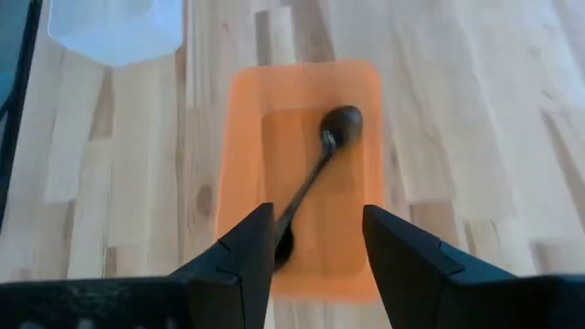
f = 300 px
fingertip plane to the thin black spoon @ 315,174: 7 inches.
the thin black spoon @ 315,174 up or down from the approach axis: Down.
